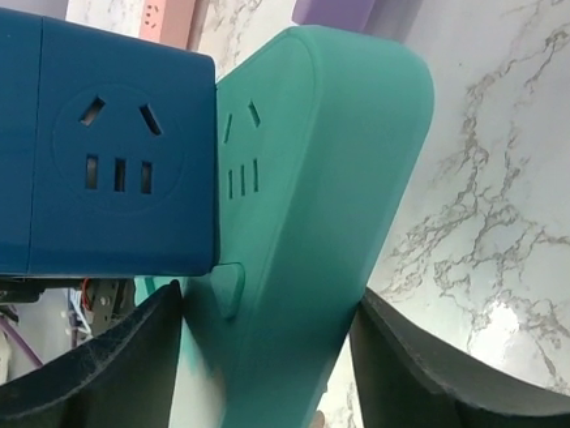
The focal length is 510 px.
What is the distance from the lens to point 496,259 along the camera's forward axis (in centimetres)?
22.9

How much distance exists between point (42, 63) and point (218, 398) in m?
0.09

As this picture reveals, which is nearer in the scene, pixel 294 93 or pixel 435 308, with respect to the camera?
pixel 294 93

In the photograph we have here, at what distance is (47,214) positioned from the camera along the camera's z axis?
0.357 ft

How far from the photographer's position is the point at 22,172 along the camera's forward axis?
0.11 metres

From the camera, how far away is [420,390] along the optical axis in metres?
0.08

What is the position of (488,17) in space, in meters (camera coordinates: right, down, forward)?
(0.093, -0.090, 0.236)

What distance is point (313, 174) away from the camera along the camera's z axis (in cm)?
10.2

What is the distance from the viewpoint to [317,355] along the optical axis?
124mm

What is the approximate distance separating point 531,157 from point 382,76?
0.484ft

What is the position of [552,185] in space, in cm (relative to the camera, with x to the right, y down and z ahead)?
(11.0, -1.2, 21.2)

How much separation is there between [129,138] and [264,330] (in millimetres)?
55

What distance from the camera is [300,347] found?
0.12 metres

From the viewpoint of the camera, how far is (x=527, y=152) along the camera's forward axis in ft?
0.72

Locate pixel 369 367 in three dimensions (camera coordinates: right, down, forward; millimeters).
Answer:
(20, 36, 120)

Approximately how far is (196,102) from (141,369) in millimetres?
68

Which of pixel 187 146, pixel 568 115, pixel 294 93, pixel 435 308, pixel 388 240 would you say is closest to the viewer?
pixel 294 93

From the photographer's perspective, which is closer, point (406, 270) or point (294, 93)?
point (294, 93)

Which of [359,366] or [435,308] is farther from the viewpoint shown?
[435,308]

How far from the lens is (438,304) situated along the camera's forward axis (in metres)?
0.25

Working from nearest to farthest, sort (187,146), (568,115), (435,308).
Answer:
1. (187,146)
2. (568,115)
3. (435,308)

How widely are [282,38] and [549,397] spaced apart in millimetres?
81
